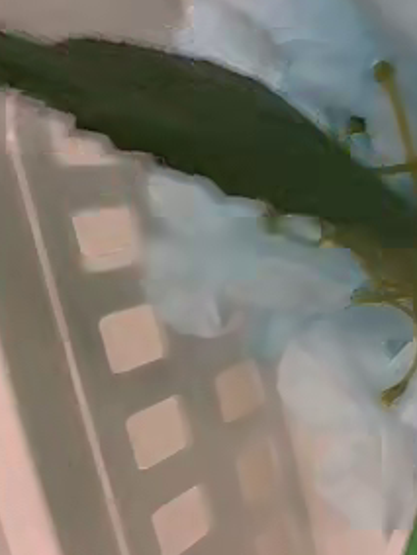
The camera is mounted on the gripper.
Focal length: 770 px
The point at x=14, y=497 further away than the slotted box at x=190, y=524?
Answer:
no
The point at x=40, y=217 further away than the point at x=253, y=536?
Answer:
no
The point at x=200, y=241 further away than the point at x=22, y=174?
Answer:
yes
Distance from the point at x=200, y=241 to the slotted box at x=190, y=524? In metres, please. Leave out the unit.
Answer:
0.082
